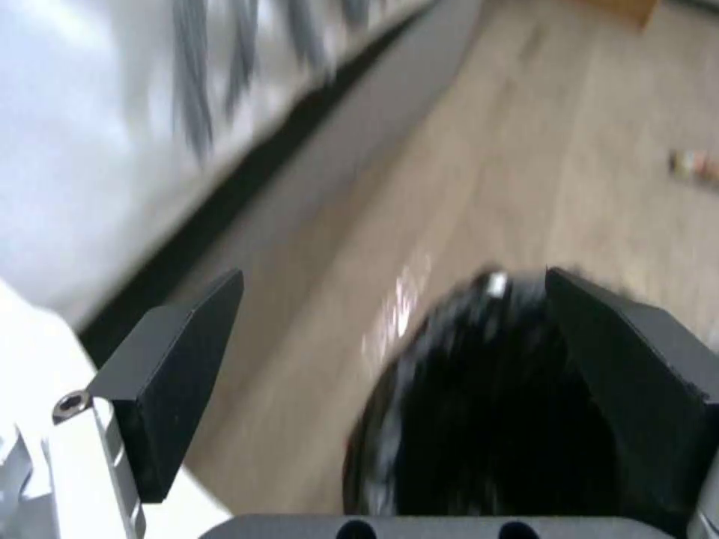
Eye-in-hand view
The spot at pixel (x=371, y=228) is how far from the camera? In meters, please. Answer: about 0.651 meters
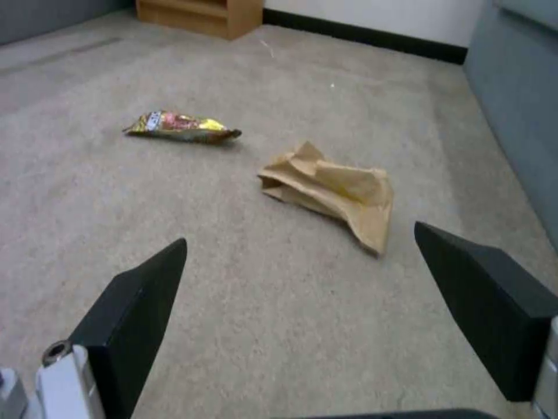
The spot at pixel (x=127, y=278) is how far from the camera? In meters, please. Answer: about 0.091 meters
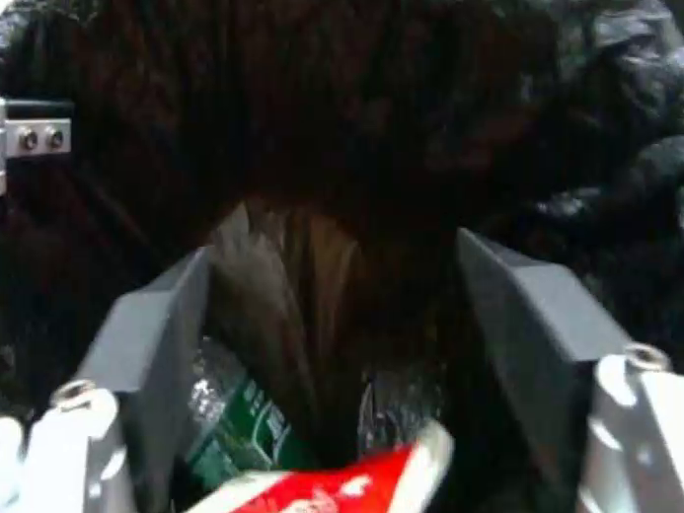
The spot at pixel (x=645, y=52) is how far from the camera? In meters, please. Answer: about 0.120 meters
